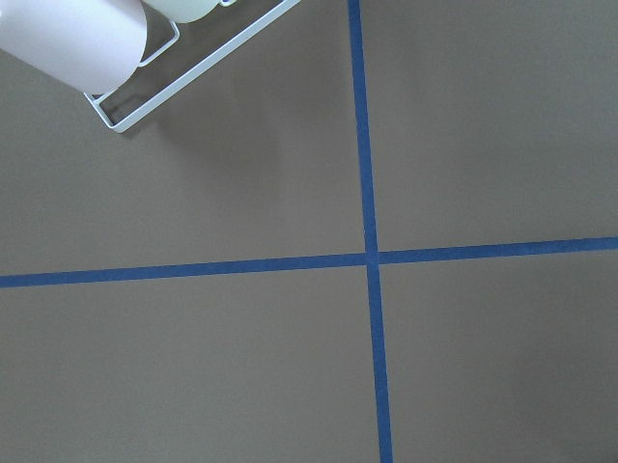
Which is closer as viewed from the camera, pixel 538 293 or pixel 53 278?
pixel 538 293

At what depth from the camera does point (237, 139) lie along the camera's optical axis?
0.37 meters

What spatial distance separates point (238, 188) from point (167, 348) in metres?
0.14

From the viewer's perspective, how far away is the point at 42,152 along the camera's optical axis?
0.39 m

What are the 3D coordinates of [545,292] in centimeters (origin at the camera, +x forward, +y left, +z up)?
(35.1, -18.4, -4.6)

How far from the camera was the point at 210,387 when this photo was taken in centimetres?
36.5

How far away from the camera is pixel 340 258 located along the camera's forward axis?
363 millimetres

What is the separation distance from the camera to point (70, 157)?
1.255 feet

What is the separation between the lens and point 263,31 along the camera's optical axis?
376 millimetres

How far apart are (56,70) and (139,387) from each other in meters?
0.25

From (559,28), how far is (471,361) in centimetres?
27.6

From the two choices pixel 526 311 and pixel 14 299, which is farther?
pixel 14 299

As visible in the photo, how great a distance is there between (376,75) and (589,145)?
178 mm

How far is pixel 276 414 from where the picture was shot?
360 mm

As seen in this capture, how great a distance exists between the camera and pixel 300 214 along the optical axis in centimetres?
36.7

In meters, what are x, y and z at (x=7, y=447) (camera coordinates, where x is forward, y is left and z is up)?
(0.374, 0.254, -0.179)

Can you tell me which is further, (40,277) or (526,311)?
(40,277)

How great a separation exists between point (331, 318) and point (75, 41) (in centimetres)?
25.7

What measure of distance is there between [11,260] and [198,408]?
204 mm

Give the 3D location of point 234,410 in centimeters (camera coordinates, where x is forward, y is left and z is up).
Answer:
(36.2, 6.1, -14.2)

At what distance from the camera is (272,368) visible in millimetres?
362
